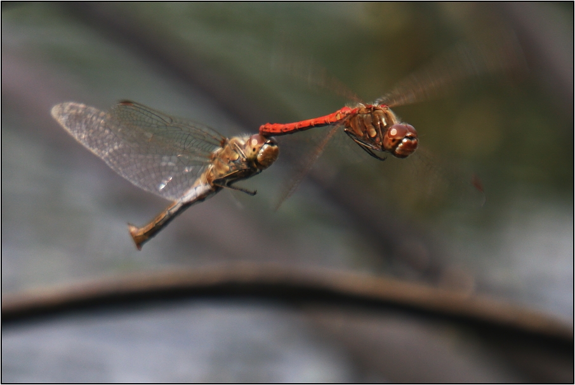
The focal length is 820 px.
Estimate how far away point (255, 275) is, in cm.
15.8
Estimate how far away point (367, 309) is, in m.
0.166
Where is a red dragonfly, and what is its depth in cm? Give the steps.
Position in the image: (408, 91)
Edge pixels: (284, 195), (518, 49)
Apparent span = √((518 − 284)² + (195 − 49)²) = 276 px
Physical span ≈ 4.6 cm
Depth = focal length × physical span ÷ apparent span = 820 × 4.6 ÷ 276 = 13.7 cm
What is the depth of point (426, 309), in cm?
16.3
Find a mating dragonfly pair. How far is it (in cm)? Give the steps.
Position in the image: (245, 157)
Edge pixels: (108, 163), (515, 65)
Apparent span = √((515 − 108)² + (163 − 65)²) = 419 px
Physical span ≈ 7.9 cm
Depth = focal length × physical span ÷ apparent span = 820 × 7.9 ÷ 419 = 15.5 cm
